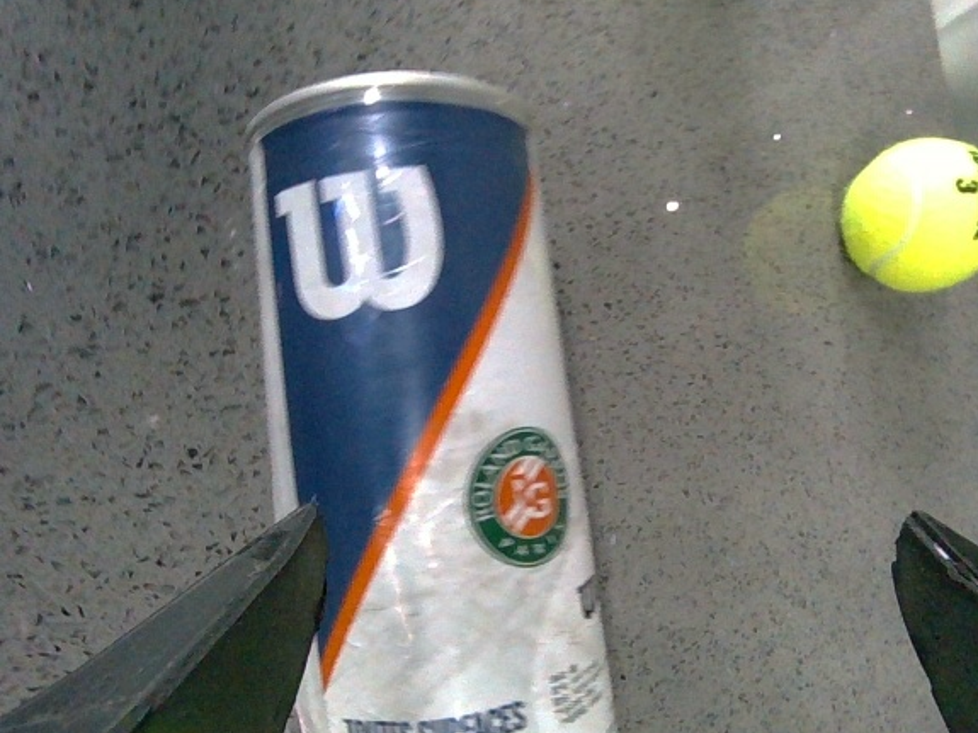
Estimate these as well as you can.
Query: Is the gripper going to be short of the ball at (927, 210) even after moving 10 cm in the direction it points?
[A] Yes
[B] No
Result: A
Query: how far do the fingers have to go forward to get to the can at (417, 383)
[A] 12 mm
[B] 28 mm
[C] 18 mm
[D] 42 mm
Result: D
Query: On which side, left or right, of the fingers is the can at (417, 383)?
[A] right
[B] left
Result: B
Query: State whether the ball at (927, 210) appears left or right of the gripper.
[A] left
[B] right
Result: B
